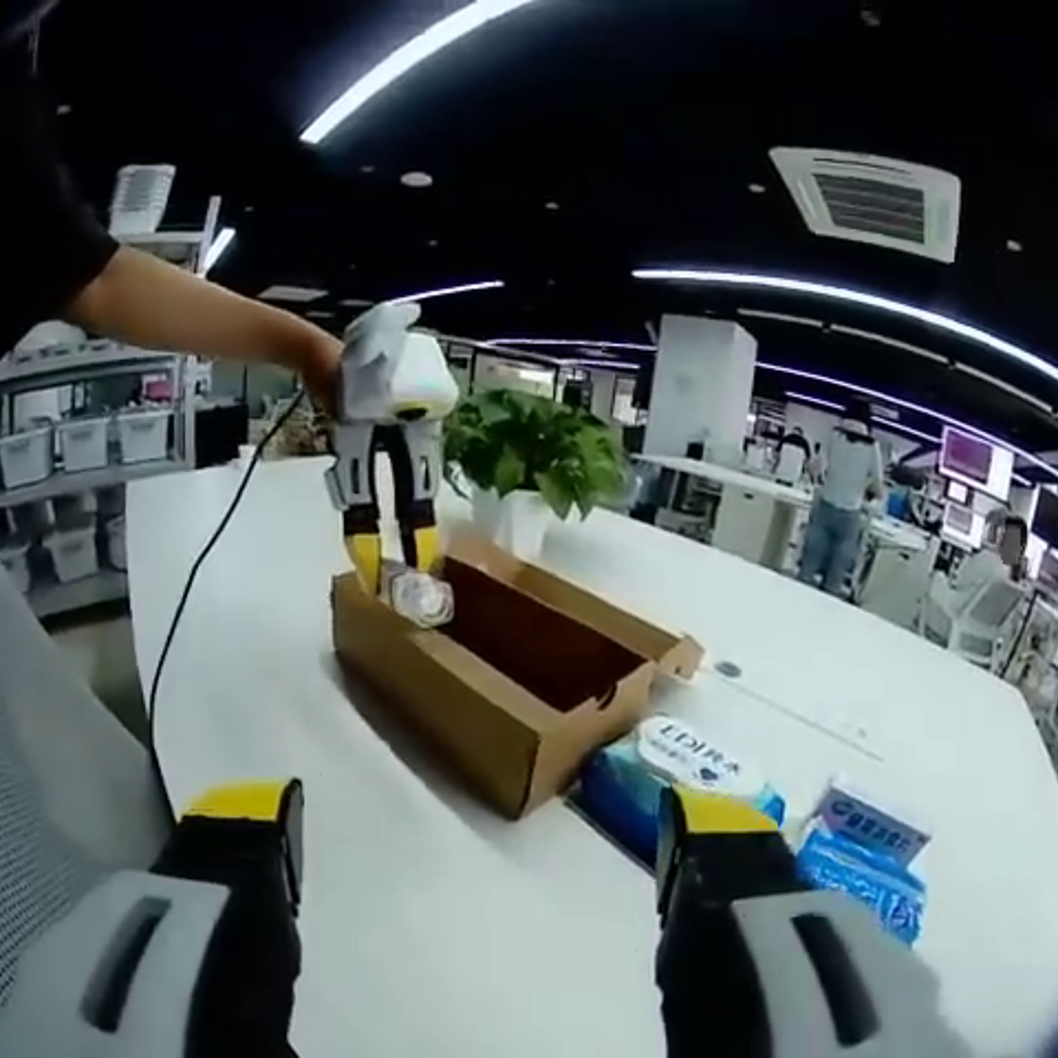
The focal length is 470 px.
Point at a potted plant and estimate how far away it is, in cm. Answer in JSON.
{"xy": [541, 461], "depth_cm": 75.7}
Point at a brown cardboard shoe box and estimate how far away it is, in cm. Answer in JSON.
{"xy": [541, 671], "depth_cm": 46.6}
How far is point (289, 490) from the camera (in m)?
1.18
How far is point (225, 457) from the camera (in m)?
2.40
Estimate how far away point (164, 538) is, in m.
0.76
